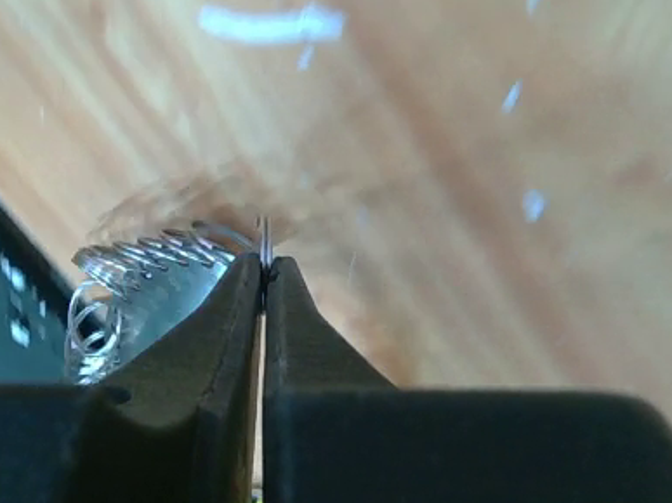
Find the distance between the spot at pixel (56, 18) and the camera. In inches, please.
6.3
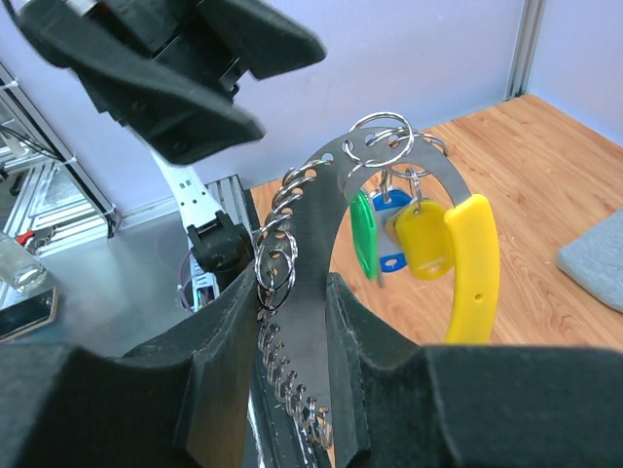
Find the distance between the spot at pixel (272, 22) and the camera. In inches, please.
7.2
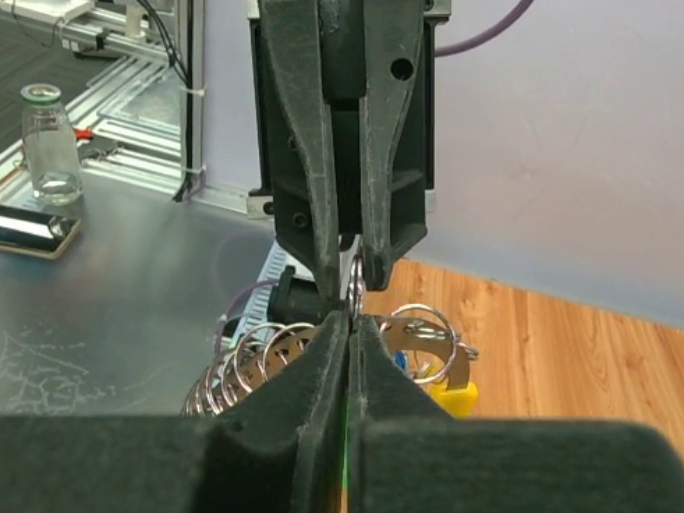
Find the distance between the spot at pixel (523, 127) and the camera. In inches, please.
30.4
